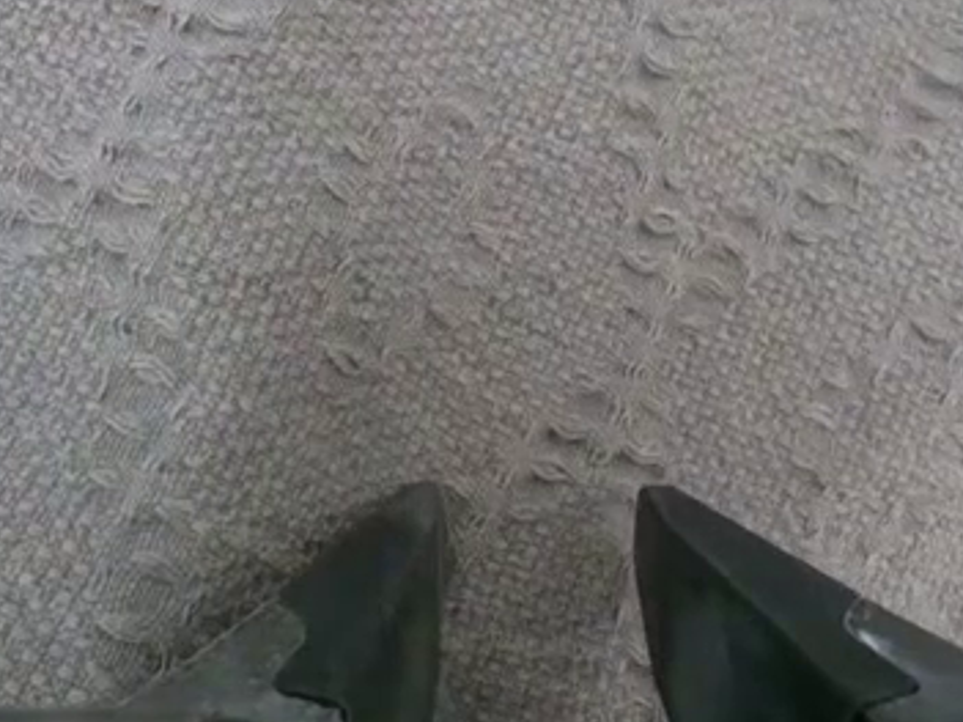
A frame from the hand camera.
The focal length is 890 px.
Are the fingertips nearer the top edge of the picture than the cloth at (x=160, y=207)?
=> No
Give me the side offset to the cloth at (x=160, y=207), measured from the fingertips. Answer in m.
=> Left 0.048 m
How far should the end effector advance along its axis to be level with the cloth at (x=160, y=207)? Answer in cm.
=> 1.8 cm
